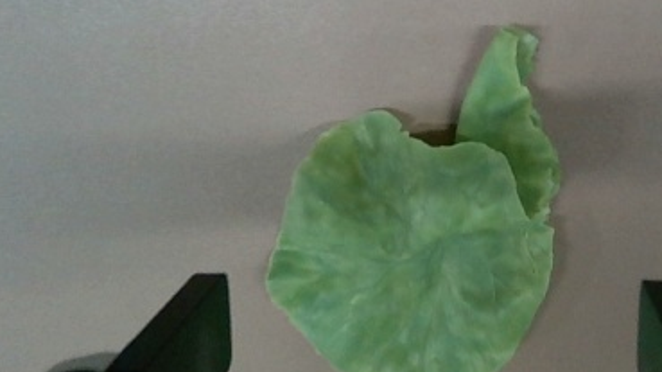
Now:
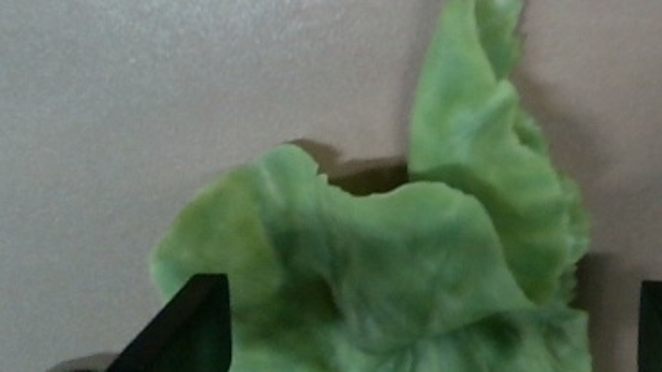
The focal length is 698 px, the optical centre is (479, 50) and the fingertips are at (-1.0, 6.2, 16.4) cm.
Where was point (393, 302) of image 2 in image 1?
[442, 211]
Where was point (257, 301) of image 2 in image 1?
[353, 205]
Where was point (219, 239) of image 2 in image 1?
[336, 165]
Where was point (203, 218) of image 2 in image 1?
[327, 151]
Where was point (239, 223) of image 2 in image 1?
[346, 156]
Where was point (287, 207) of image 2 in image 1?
[376, 150]
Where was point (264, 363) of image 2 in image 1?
[345, 246]
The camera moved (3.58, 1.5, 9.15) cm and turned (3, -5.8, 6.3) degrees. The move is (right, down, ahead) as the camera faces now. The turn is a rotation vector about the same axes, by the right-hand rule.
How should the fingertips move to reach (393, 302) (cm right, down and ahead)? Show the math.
In image 1: (442, 211)
Lens distortion: small
With the camera's turn undone = (442, 211) rotated by (-3, 5.8, -6.3) degrees = (533, 249)
Disparity in x = 533 - 393 = 140 px
Pixels from centre = 533 - 479 = 54 px
Depth = (focal length × move right - pixels from centre × move ahead) / disparity = (698 × 3.58 - 54 × 9.15) / 140 = (2498.84 - 494.1) / 140 = 2004.74 / 140 = 14.3 cm
Right of the camera = (x - centre x) × depth / focal length = (393 - 479) × 14.3 / 698 = -1.8 cm
Down from the camera = (y - centre y) × depth / focal length = (302 - 50) × 14.3 / 698 = 5.2 cm
From the fingertips = (right, down, depth) - fingertips = (-1.8, 5.2, 14.3) - (-1.0, 6.2, 16.4) = (-0.8, -1.0, -2.1) cm
Is that point where the fingertips would close? maybe
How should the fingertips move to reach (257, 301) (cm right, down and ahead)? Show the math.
In image 1: (353, 205)
Lens distortion: small
With the camera's turn undone = (353, 205) rotated by (-3, 5.8, -6.3) degrees = (443, 251)
Disparity in x = 443 - 257 = 186 px
Pixels from centre = 443 - 479 = -36 px
Depth = (focal length × move right - pixels from centre × move ahead) / disparity = (698 × 3.58 - (-36) × 9.15) / 186 = (2498.84 - (-329.4)) / 186 = 2828.24 / 186 = 15.2 cm
Right of the camera = (x - centre x) × depth / focal length = (257 - 479) × 15.2 / 698 = -4.8 cm
Down from the camera = (y - centre y) × depth / focal length = (301 - 50) × 15.2 / 698 = 5.5 cm
From the fingertips = (right, down, depth) - fingertips = (-4.8, 5.5, 15.2) - (-1.0, 6.2, 16.4) = (-3.8, -0.7, -1.2) cm
Is that point where the fingertips would close? maybe
